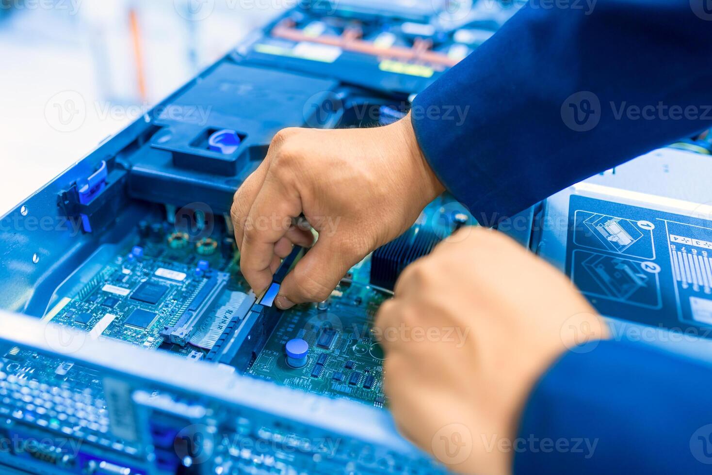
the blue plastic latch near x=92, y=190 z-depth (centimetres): 46
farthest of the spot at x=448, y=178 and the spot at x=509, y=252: spot at x=448, y=178
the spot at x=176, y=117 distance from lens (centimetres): 52
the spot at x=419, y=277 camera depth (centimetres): 32
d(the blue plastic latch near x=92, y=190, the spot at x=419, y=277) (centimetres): 23
